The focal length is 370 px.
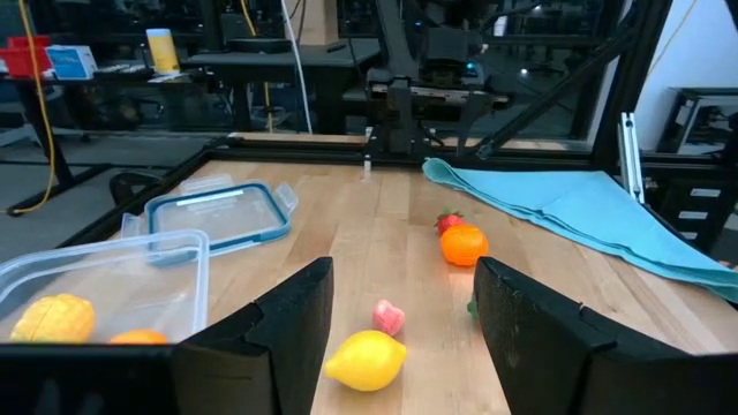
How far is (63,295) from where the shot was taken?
1.033ft

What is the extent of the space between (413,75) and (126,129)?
3907 mm

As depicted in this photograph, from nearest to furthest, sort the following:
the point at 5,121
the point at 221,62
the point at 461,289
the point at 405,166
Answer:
the point at 461,289, the point at 405,166, the point at 221,62, the point at 5,121

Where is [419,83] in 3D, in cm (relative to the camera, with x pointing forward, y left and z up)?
(46.5, -5.8, 16.0)

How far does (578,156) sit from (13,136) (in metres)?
4.213

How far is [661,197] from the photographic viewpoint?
664mm

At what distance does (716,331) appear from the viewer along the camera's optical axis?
1.125 ft

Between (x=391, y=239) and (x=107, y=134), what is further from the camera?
(x=107, y=134)

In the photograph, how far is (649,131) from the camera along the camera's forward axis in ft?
10.081

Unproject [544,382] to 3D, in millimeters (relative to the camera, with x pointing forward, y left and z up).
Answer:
(70, -33, -32)

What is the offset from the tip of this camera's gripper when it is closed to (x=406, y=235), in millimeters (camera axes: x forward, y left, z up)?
(374, -34, -12)

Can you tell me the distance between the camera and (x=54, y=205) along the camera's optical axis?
229.8 centimetres

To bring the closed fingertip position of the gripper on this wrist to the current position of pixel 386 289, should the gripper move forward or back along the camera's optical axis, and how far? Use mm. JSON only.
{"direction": "forward", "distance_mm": 282}

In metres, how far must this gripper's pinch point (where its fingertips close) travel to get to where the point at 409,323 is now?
0.257

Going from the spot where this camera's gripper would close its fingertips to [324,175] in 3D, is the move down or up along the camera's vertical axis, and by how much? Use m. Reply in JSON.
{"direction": "up", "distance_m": 0.081}

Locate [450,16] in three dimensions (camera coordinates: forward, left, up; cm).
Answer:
(43.9, -9.2, 23.0)

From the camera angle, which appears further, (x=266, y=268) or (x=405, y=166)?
(x=405, y=166)

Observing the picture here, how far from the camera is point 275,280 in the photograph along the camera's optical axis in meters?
0.404

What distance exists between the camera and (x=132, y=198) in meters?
0.530

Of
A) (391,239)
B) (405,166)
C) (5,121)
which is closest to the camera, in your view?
(391,239)

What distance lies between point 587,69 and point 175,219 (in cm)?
66.2

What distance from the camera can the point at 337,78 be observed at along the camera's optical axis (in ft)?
3.132

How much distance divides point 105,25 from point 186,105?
2.744 feet

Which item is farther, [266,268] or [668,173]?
[668,173]

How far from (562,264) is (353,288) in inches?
9.63

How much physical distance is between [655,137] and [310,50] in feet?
10.687

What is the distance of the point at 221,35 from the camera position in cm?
105.4
